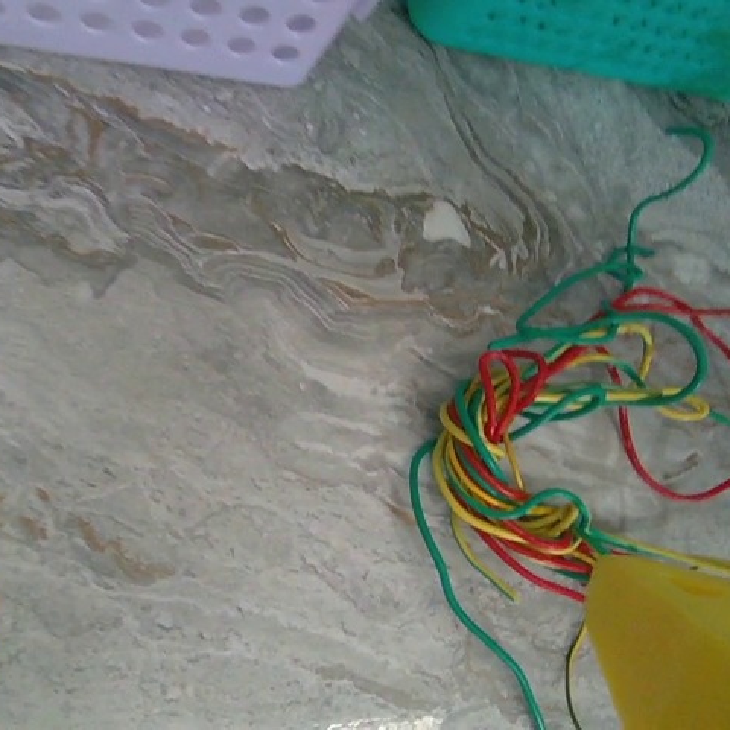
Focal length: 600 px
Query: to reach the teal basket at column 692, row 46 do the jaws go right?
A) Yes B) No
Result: A) Yes
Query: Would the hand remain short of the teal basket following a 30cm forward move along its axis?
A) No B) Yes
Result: A) No
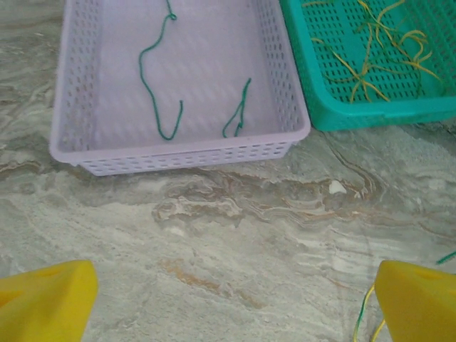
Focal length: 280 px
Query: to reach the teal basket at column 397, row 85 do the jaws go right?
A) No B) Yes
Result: B) Yes
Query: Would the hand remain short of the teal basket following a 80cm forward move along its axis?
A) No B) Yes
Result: A) No
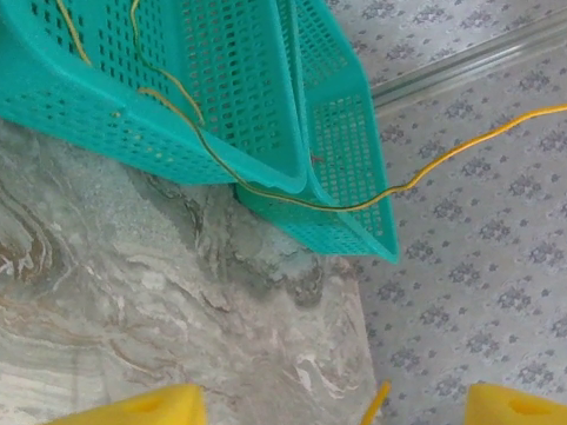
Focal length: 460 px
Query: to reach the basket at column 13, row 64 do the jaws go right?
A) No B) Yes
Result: A) No
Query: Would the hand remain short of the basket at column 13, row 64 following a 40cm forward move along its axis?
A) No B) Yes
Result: A) No
